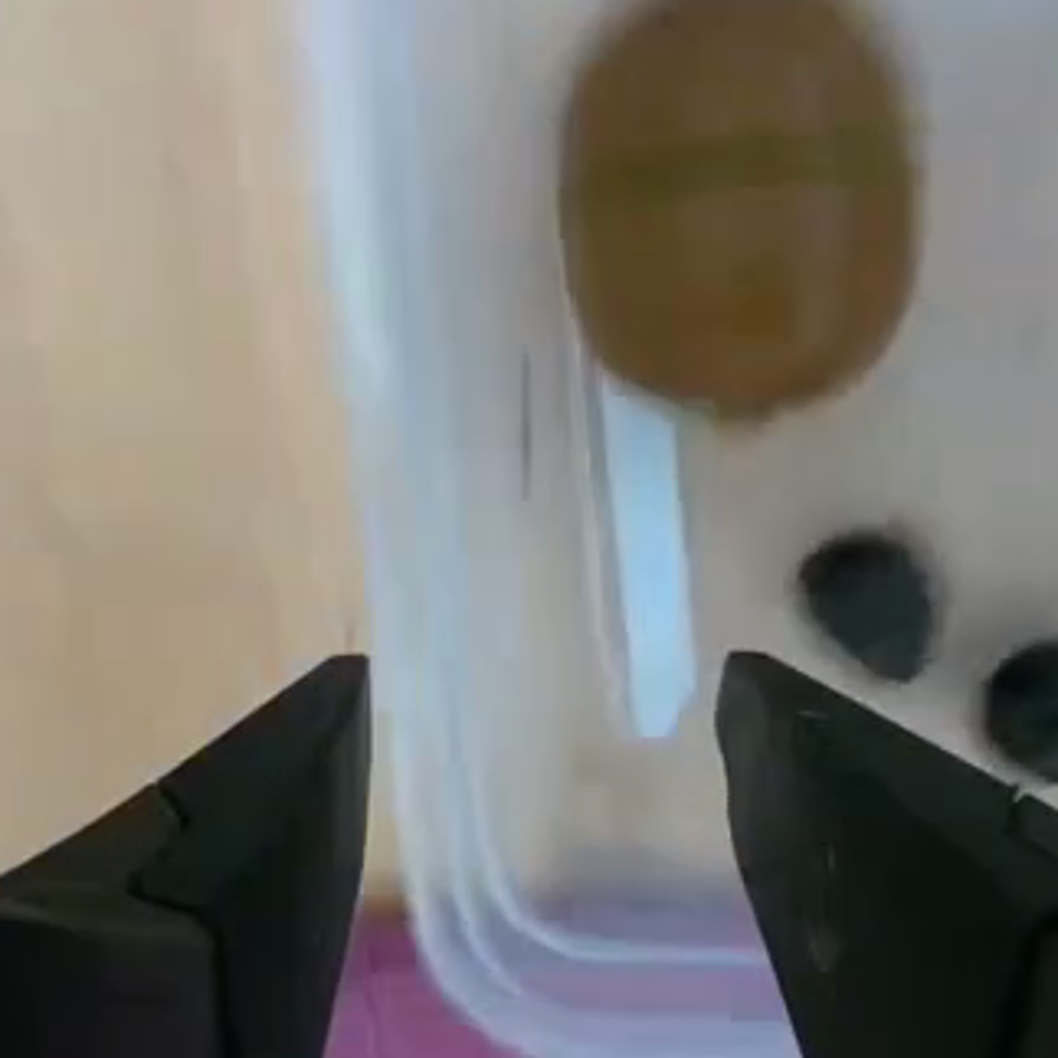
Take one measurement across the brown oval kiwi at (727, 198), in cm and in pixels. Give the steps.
Real size ≈ 5.0 cm
Endpoints: (561, 198), (915, 198)
Size in the image = 915 − 561 = 354 px
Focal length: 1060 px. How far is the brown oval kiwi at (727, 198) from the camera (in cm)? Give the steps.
Depth = focal length × real size / size in the image = 1060 × 5.0 / 354 = 15.0 cm
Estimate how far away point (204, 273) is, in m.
0.20
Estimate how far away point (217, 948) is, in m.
0.06
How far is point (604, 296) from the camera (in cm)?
15.0
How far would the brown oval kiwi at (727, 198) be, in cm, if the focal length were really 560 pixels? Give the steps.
Depth = focal length × real size / size in the image = 560 × 5.0 / 354 = 7.9 cm
